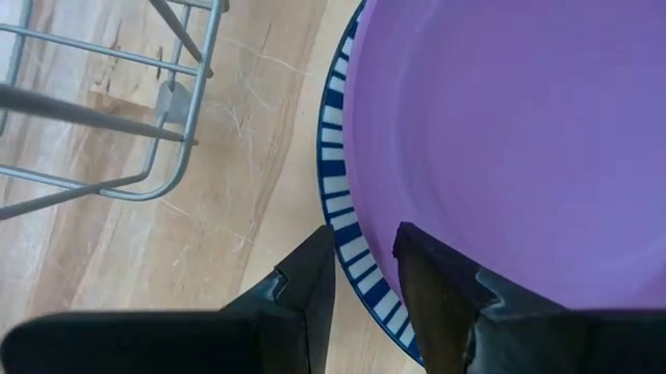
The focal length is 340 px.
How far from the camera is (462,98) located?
0.475ft

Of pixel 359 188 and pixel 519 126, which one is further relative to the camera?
pixel 519 126

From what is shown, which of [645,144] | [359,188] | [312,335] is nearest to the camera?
[312,335]

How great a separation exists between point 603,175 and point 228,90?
0.173m

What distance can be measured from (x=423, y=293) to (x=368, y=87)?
0.078 metres

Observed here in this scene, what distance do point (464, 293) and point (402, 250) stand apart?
0.111 ft

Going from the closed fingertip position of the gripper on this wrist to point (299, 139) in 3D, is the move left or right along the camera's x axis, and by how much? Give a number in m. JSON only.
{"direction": "left", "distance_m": 0.026}

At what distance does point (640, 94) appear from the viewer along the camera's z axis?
0.144 meters

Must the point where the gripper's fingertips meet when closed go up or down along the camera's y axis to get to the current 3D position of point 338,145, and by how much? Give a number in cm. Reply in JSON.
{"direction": "up", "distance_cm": 3.4}

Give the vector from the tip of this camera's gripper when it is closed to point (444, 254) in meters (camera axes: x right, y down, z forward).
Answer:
(0.017, -0.003, -0.028)

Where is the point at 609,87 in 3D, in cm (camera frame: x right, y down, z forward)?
(12.0, -4.3, 14.4)

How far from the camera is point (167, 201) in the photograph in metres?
0.157

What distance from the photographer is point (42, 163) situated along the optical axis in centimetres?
15.5

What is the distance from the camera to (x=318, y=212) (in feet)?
0.517

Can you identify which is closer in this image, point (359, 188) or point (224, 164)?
point (359, 188)

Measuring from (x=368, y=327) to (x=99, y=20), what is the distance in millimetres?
189

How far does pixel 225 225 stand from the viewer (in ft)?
0.518

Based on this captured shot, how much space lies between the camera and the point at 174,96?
0.154 meters

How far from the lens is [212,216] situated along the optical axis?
15.8cm

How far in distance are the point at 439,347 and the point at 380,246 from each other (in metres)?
0.055

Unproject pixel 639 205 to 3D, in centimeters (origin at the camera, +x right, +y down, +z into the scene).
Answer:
(13.7, 0.8, 14.8)

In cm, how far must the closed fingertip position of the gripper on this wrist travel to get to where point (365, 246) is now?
2.1

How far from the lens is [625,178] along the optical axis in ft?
0.485

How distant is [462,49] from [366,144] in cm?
6.1

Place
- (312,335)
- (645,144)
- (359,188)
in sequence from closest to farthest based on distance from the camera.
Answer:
1. (312,335)
2. (359,188)
3. (645,144)

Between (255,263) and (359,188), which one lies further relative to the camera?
(255,263)

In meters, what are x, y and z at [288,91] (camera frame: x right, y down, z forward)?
(-0.020, -0.044, 0.156)
